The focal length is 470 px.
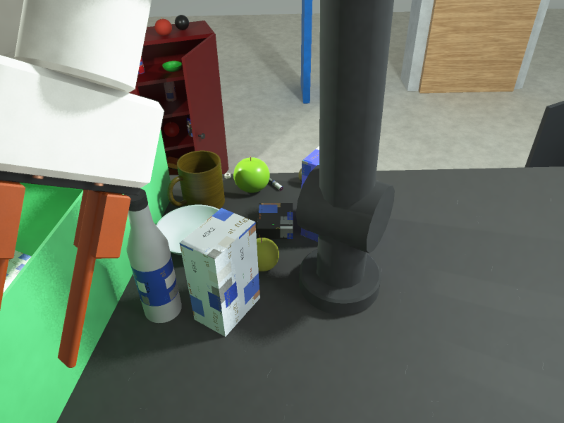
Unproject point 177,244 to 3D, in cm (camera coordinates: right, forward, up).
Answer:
(-19.8, 89.5, -6.3)

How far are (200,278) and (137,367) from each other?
6.38 inches

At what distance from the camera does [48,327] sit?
0.596 metres

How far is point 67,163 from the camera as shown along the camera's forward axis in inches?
9.95

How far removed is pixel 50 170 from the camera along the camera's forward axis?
0.811 feet

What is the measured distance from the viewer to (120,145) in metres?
0.273

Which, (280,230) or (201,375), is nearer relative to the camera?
(201,375)

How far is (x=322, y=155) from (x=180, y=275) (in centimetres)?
36.4

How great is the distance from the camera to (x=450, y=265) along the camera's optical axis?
84.8 centimetres

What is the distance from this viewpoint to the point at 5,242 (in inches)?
9.49

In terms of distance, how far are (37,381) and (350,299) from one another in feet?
1.456

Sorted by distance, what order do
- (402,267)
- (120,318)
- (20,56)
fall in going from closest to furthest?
(20,56)
(120,318)
(402,267)

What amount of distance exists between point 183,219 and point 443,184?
0.568m

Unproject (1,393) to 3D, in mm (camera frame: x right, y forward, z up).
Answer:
(-305, 515, -198)

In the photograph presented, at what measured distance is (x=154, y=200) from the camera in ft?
3.021

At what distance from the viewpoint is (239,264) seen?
2.269 ft

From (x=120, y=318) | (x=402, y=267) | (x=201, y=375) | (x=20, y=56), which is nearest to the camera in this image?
(x=20, y=56)

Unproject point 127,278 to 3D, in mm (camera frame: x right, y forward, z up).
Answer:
(-268, 823, -117)

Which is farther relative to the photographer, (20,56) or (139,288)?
(139,288)

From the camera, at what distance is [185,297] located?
0.797 m

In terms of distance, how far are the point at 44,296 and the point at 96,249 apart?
0.362 m

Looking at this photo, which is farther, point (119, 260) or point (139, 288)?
point (119, 260)

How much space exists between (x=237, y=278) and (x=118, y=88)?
47.3 cm
